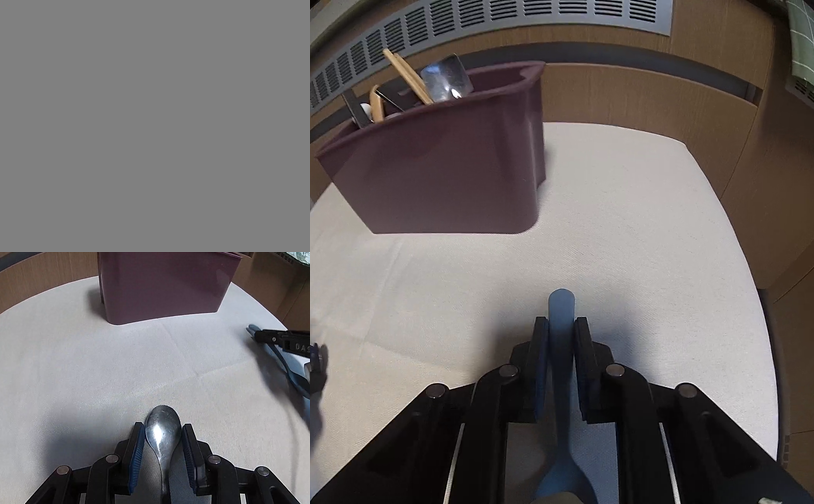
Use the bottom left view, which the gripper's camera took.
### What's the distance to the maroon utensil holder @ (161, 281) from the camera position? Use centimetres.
16.3 cm

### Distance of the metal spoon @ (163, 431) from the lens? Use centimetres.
11.7 cm

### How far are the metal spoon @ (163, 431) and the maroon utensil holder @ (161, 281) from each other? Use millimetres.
156 mm

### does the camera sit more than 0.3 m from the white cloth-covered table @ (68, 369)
no

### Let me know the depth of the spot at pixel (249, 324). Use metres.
0.240 m

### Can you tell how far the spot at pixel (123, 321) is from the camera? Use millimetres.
193 mm

